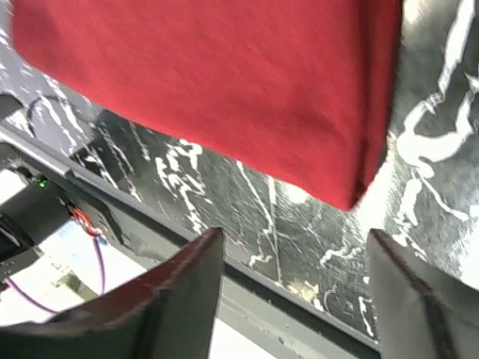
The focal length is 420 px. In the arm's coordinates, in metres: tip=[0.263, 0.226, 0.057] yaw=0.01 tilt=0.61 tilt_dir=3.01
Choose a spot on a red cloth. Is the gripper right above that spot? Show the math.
Red cloth: pixel (243, 39)
Where the gripper would land: (347, 175)
Error right in the image: about -0.051 m
Error up in the image: about 0.045 m
Image right, in the arm's axes = (cos(yaw), sin(yaw)) = (cos(0.01), sin(0.01)) = (1.000, 0.010)
Image up, in the arm's axes = (-sin(yaw), cos(yaw)) = (-0.010, 1.000)
Move = error right * image right + error up * image up = -0.051 * (1.000, 0.010) + 0.045 * (-0.010, 1.000) = (-0.051, 0.044) m
New position = tip + move = (0.263, 0.226) + (-0.051, 0.044) = (0.212, 0.270) m
Distance to move = sqrt((-0.051)^2 + 0.044^2) = 0.067 m
Lined up (within 0.02 m)? 0.067 >= 0.02, so no
